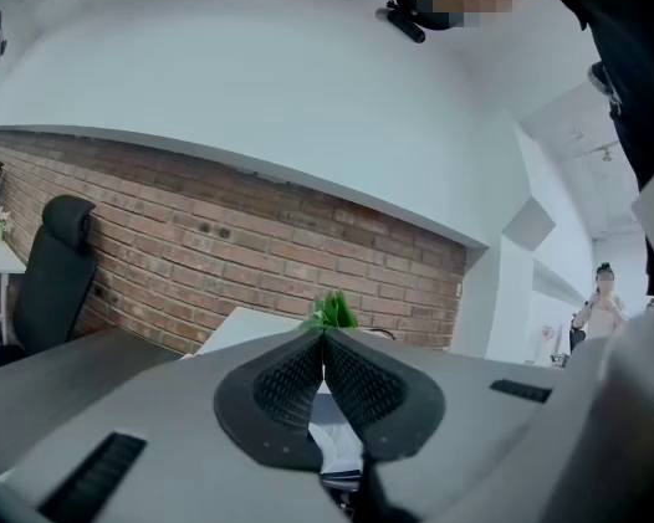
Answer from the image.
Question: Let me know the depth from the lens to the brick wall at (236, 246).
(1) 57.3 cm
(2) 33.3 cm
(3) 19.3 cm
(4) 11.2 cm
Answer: (1) 57.3 cm

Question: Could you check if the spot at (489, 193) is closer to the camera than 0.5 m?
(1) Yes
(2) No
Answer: (2) No

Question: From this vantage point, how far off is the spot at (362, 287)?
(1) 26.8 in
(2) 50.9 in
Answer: (1) 26.8 in

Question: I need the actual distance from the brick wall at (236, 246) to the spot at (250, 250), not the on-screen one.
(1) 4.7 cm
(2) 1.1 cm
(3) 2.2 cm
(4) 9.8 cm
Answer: (1) 4.7 cm

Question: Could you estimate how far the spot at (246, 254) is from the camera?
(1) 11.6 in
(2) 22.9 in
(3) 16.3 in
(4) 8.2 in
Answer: (2) 22.9 in

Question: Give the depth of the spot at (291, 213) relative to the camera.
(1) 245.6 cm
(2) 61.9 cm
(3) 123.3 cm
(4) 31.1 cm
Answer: (2) 61.9 cm

